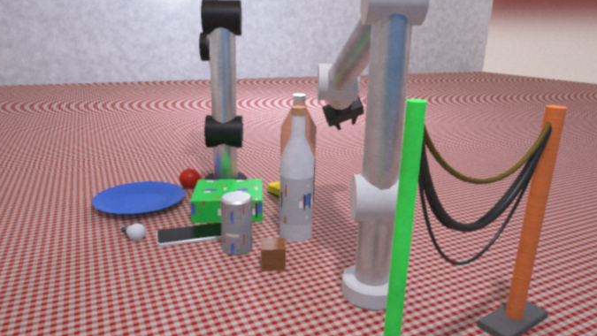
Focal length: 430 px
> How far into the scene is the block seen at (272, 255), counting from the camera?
approximately 83.6 cm
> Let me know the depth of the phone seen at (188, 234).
approximately 96.9 cm
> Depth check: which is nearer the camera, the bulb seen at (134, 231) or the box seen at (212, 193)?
the bulb
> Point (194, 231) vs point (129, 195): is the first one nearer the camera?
yes
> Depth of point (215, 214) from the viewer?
approximately 104.6 cm
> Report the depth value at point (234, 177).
approximately 125.7 cm
